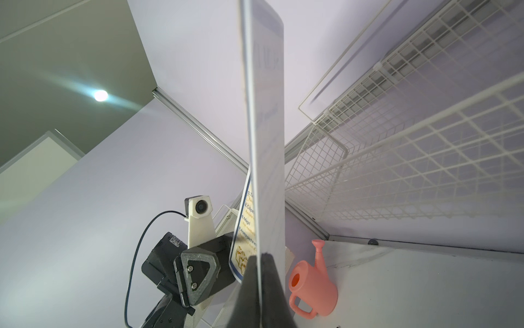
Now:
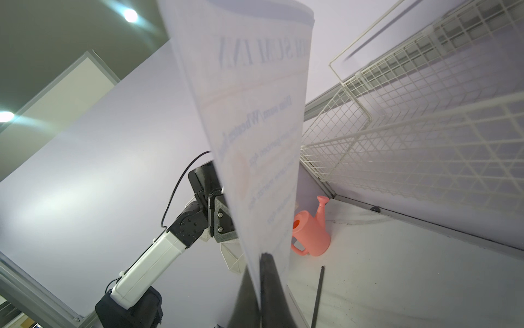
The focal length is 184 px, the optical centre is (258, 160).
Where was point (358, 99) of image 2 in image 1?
[331, 134]
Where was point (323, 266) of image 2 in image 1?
[338, 326]
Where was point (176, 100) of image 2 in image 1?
[149, 165]
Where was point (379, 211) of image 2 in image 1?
[377, 243]
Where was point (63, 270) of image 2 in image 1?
out of view
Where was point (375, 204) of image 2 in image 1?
[371, 237]
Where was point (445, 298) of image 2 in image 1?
out of view
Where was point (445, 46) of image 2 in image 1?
[395, 76]
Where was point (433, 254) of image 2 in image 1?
[448, 279]
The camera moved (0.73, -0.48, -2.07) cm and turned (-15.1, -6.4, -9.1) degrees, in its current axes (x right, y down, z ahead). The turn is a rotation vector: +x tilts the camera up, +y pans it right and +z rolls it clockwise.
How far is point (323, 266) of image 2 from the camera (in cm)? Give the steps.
In image 1: (338, 326)
Lens distortion: small, but non-square pixels can throw off triangulation
Estimated depth ≈ 59.0 cm
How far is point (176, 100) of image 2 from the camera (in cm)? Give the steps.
In image 1: (149, 165)
Lens distortion: small
Corrected for the turn = (149, 165) rotated by (15.1, 6.4, 9.1) degrees = (176, 101)
Shift in y = 101 - 100 = 1 px, too small to triangulate
Estimated depth ≈ 73.9 cm
